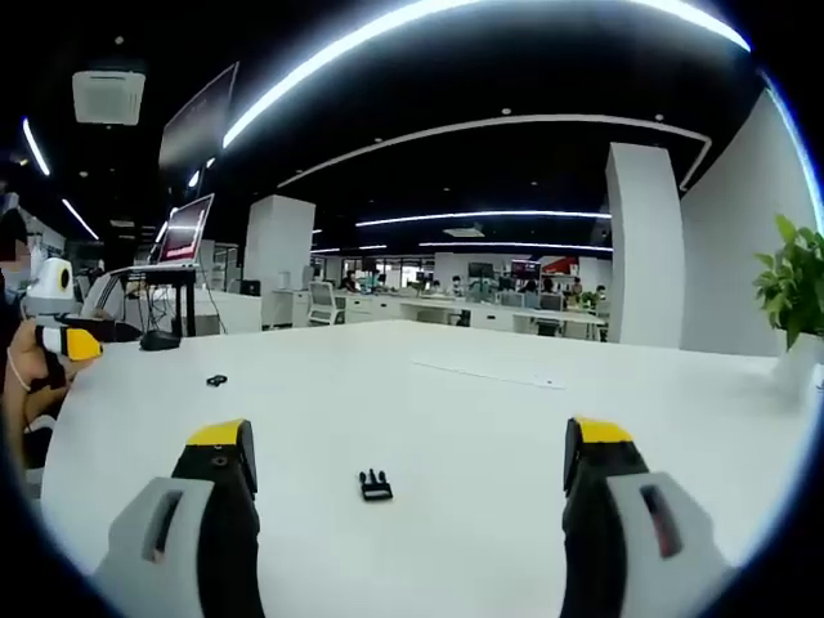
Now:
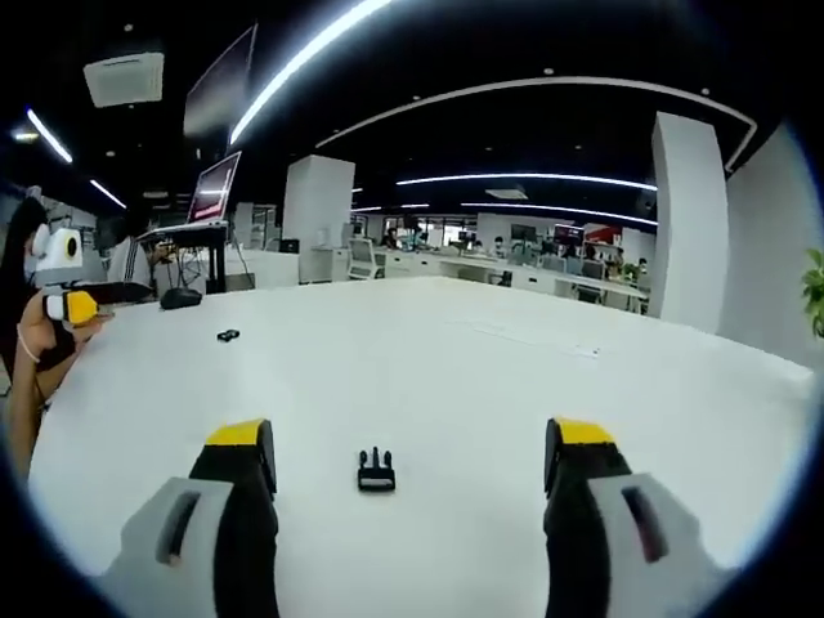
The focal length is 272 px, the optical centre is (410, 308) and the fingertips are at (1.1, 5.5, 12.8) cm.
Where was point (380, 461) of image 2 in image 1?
[377, 478]
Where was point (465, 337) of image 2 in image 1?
[432, 377]
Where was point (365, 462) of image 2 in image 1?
[364, 480]
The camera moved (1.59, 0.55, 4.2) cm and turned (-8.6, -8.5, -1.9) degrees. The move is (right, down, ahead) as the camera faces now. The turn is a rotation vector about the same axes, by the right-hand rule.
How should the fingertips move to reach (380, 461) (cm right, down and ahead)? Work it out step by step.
In image 1: (377, 478)
Lens distortion: too large to triangulate
Depth ≈ 14.1 cm
Right of the camera ≈ -1.8 cm
Down from the camera ≈ 9.0 cm
Offset = (right, down, depth) − fingertips = (-1.8, 9.0, 14.1) − (1.1, 5.5, 12.8) = (-2.9, 3.5, 1.3) cm
Between the fingers? no
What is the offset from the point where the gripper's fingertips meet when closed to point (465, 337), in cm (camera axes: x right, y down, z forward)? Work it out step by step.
In image 1: (432, 377)
Lens distortion: small
Corrected for the turn = (432, 377) rotated by (8.6, 8.5, 1.9) degrees = (471, 337)
Parallax in x = 471 − 465 = 6 px, too small to triangulate
Depth ≈ 37.0 cm
Right of the camera ≈ 7.6 cm
Down from the camera ≈ 4.1 cm
Offset = (right, down, depth) − fingertips = (7.6, 4.1, 37.0) − (1.1, 5.5, 12.8) = (6.5, -1.4, 24.2) cm
Between the fingers? no
